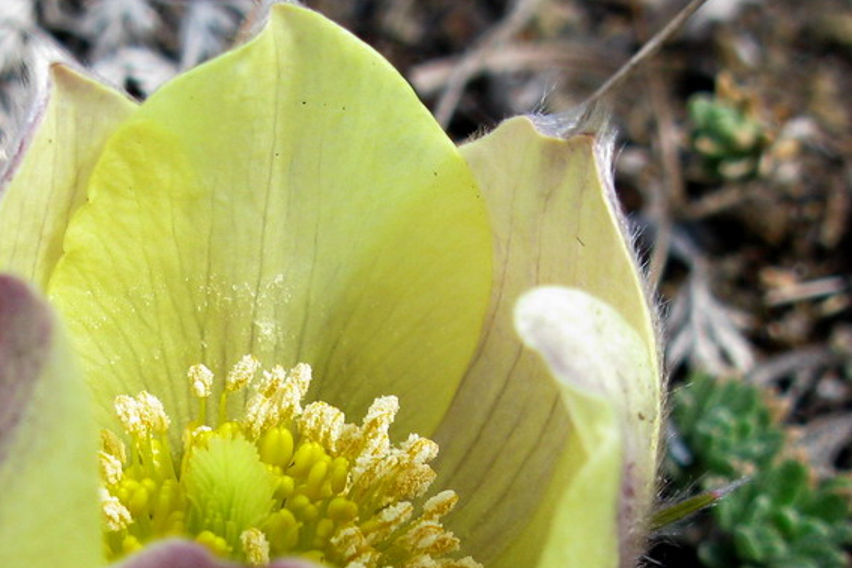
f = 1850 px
Prompt: Guess how far the flower petal at (517, 380) is from the lens.
Response: I'd say 11.5 cm.

Prompt: what's the real distance the flower center at (284, 487) to the flower petal at (517, 380)
Response: About 1.6 cm, straight-line.

Prompt: Can you estimate how far point (271, 18) is from point (480, 175)?
Response: Straight line: 1.6 cm.

Prompt: How far is point (293, 334) to point (570, 265)?
Response: The distance is about 2.1 cm.

